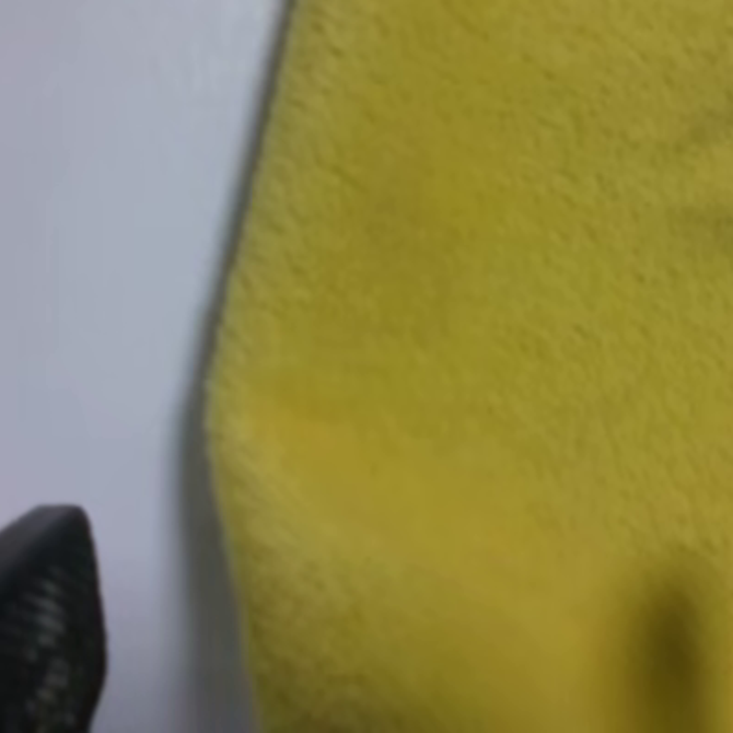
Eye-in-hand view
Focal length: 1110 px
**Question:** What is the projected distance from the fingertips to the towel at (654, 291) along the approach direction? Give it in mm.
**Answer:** 42

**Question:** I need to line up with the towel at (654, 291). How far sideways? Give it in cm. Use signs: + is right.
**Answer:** +1.9

